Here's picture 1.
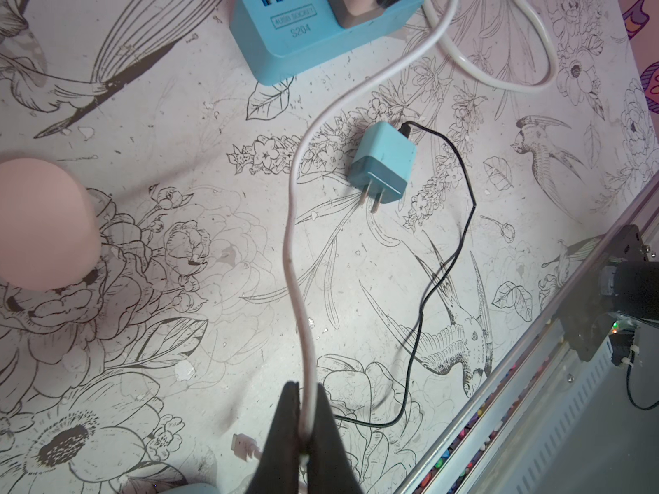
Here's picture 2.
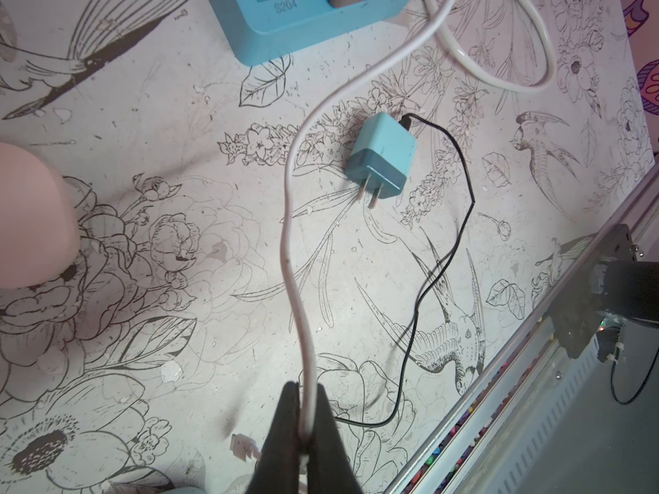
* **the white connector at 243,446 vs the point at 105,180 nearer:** The point at 105,180
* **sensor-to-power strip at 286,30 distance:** 6.5 in
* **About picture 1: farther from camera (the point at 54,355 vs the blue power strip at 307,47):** The blue power strip at 307,47
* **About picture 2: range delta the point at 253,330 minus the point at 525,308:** -5.8 in
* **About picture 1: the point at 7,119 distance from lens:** 5.2 in
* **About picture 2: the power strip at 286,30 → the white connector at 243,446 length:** 9.6 in
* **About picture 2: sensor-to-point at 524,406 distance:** 12.8 in
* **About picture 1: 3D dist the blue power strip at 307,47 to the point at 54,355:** 8.9 in
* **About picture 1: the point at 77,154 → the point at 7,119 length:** 1.3 in
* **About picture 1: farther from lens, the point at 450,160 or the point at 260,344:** The point at 450,160
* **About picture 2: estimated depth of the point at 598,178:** 16.0 in
